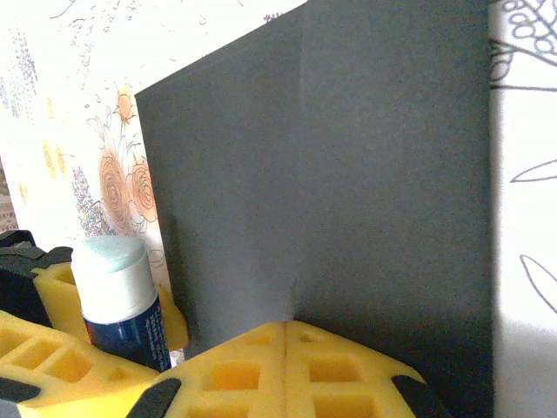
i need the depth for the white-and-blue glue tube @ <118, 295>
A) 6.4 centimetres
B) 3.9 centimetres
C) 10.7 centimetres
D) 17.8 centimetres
C) 10.7 centimetres
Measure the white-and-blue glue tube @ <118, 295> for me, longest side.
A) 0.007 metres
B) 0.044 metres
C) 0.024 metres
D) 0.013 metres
B) 0.044 metres
